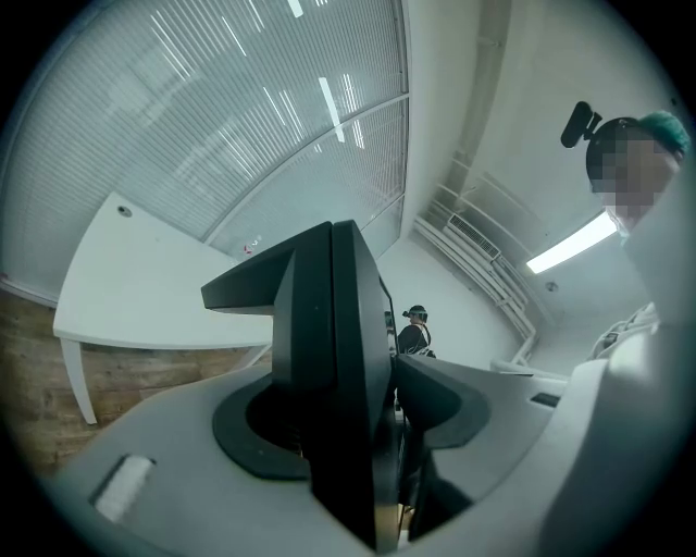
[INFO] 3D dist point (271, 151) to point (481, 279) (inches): 123
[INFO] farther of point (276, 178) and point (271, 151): point (276, 178)
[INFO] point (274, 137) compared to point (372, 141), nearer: point (274, 137)
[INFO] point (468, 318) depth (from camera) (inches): 101
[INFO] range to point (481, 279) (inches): 90
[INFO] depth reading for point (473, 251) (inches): 87
